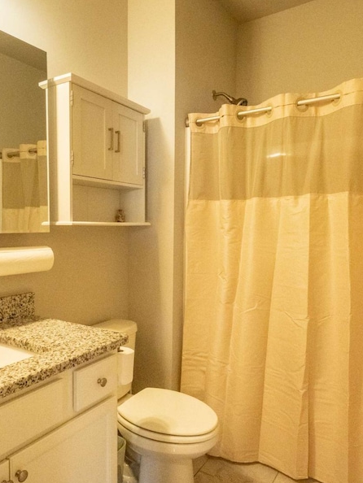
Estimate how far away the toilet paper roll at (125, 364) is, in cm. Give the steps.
Edges: (125, 346), (125, 386)
True span: about 14.1 cm
Span in pixels = 386 - 346 = 40 px
Focal length: about 380 px
Distance from the camera = focal length * true span / span in pixels = 380 * 14.1 / 40 = 133.9 cm
